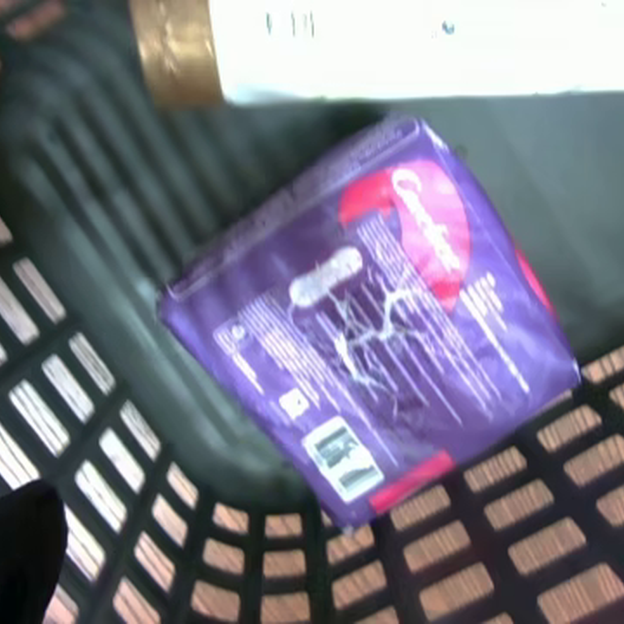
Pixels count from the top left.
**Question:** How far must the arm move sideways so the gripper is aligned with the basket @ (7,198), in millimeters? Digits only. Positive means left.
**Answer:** 136

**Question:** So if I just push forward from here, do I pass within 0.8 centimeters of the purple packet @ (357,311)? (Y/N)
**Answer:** N

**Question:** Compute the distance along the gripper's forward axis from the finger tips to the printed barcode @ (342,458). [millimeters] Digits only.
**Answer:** 101

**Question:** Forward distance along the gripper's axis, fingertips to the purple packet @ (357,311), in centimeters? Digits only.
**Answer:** 11.6

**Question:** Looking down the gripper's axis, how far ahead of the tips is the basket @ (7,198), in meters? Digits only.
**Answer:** 0.149

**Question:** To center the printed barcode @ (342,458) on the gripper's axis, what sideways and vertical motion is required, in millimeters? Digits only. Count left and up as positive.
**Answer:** 3, -74

